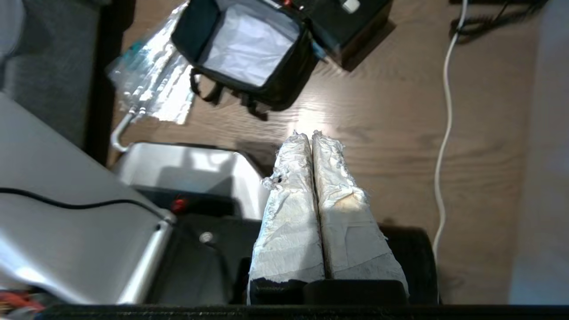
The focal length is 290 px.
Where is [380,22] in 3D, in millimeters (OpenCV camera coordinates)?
(237, -351, 715)

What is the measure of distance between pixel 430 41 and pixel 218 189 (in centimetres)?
66.3

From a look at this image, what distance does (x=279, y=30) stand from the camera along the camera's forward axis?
794 mm

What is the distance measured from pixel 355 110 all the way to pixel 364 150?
4.50 inches

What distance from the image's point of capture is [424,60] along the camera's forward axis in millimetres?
752

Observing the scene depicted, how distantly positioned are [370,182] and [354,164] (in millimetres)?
62

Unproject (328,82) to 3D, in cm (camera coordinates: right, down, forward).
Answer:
(11.9, -22.4, 79.8)

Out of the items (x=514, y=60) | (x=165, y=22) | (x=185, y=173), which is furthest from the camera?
(x=165, y=22)

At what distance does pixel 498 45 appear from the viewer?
2.356 feet

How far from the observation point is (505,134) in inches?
28.19

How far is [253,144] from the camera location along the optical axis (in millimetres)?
834

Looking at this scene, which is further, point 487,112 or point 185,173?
point 487,112

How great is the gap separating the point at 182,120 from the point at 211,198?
0.378 meters

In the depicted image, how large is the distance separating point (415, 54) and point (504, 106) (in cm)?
25.6

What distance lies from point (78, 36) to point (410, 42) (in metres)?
0.889

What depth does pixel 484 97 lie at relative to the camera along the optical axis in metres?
0.723

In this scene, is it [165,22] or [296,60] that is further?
[165,22]

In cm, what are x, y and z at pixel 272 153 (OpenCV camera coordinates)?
(-3.8, -2.7, 82.8)

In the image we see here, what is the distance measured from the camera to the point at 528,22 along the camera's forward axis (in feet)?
2.311

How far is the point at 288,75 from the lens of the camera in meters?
0.710

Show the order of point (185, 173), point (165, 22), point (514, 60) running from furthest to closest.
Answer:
point (165, 22), point (514, 60), point (185, 173)

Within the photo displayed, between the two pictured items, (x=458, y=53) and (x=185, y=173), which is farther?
(x=458, y=53)

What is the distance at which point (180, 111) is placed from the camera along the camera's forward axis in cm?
86.3
